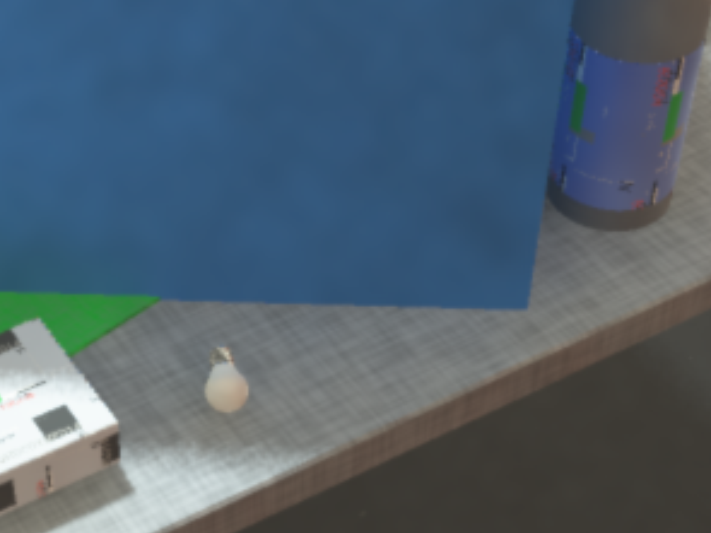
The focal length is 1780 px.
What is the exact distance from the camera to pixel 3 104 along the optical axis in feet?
2.751

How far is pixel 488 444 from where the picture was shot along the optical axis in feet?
5.623

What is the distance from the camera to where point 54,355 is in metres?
0.850

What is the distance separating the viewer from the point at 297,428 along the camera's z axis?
865 millimetres

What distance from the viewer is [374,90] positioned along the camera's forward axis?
83.5 cm

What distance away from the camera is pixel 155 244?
900 millimetres

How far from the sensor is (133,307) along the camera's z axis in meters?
0.918

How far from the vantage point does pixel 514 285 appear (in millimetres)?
919
